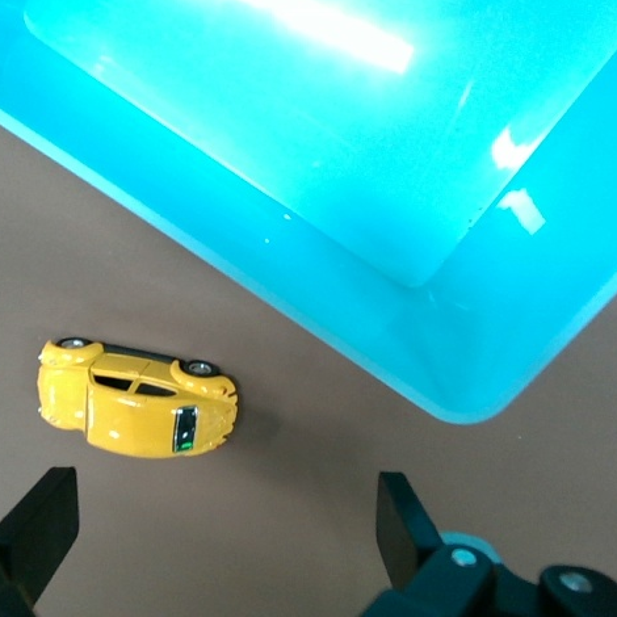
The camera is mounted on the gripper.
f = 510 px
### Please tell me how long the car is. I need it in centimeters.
10.6 cm

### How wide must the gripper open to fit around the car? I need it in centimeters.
5.1 cm

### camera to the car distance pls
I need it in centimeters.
24.3 cm

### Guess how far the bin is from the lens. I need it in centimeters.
16.5 cm

